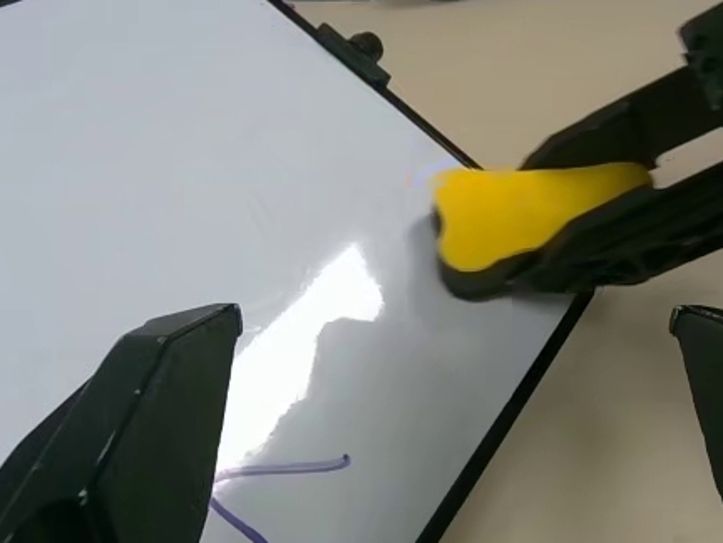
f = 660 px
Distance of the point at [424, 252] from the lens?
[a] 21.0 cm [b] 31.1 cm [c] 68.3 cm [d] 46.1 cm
a
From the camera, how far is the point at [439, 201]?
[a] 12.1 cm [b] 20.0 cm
b
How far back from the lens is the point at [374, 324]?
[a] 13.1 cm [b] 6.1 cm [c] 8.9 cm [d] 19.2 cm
d
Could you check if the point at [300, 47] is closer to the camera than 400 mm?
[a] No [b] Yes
b
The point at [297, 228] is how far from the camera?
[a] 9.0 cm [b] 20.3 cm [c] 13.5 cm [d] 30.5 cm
b
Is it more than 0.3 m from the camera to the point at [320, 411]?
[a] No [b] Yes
a
